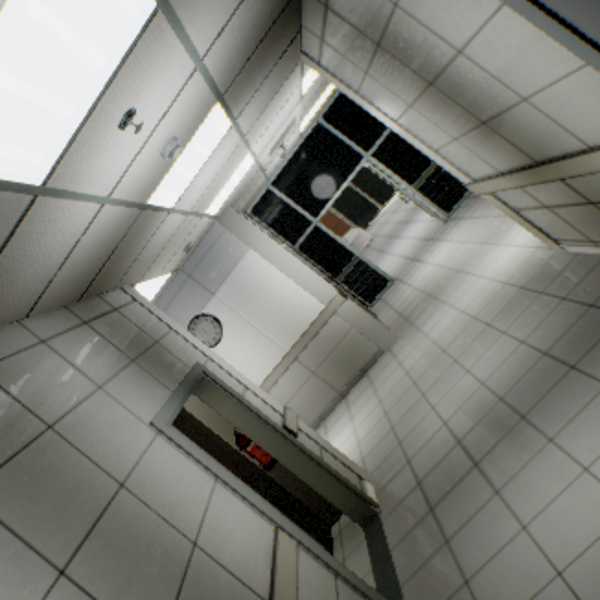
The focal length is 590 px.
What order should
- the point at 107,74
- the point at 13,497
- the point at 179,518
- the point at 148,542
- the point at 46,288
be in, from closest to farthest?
the point at 13,497 < the point at 107,74 < the point at 148,542 < the point at 179,518 < the point at 46,288

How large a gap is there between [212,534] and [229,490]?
614 mm

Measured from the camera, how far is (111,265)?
4.92m

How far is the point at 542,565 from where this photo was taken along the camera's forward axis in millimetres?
3531

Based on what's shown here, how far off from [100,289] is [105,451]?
2388 millimetres

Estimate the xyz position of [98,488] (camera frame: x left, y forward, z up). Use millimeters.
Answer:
(1004, 2749, -940)

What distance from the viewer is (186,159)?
4.82 metres

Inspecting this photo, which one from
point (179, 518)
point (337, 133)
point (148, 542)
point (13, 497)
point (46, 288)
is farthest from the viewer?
point (337, 133)

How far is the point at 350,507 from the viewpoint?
5.57 m

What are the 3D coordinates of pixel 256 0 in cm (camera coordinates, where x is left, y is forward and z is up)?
(30, 376, 185)

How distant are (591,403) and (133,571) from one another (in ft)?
10.5

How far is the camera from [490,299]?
7.29 meters

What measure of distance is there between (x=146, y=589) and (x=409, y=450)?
4064 millimetres

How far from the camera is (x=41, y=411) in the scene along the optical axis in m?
2.95

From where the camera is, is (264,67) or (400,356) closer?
(264,67)

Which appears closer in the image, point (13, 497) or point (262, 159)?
point (13, 497)

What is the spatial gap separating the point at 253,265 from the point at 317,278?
1.01 m

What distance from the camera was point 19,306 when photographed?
3.43 meters

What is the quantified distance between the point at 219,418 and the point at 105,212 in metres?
3.04

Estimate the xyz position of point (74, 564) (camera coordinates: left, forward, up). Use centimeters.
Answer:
(91, 220, -107)

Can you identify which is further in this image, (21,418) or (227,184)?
(227,184)

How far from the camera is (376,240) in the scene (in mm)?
20079

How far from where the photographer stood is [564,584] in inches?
130
